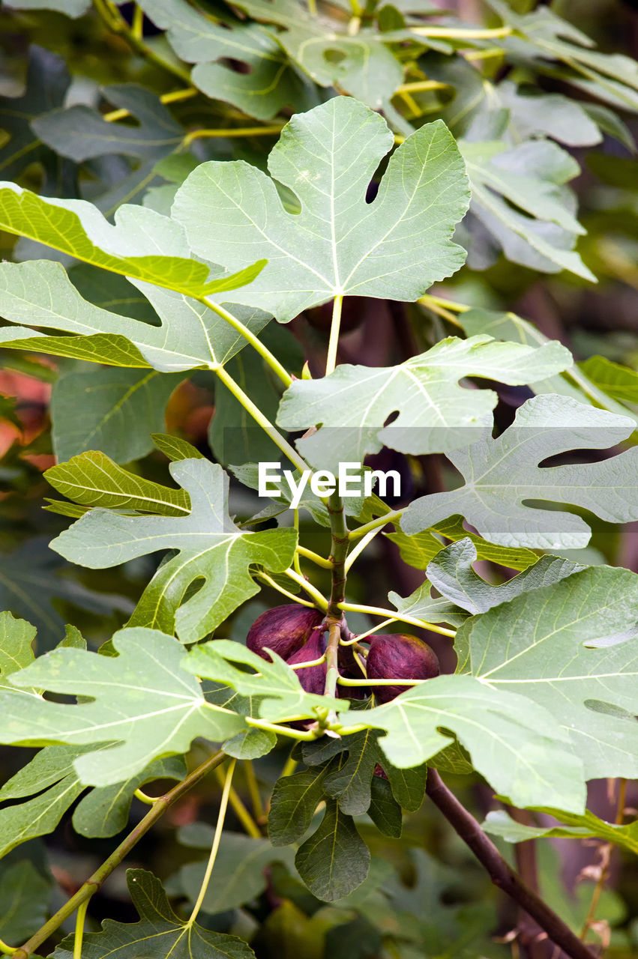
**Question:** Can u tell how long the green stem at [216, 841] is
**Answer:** Roughly 94 mm

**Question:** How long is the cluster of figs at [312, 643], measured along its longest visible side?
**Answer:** Roughly 101 mm

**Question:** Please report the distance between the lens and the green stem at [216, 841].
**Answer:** Roughly 708 mm

